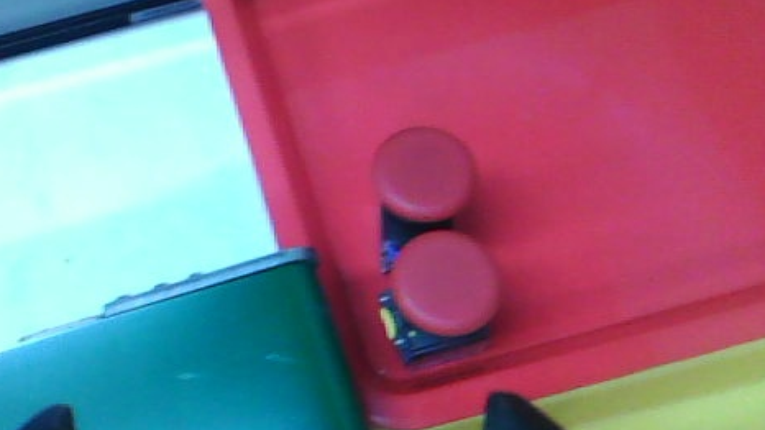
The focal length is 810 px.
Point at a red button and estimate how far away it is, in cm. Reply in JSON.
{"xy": [445, 276], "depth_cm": 27.6}
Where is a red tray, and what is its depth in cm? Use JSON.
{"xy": [609, 46], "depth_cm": 38.7}
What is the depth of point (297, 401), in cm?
27.6
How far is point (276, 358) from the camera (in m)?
0.281
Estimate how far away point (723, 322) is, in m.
0.307
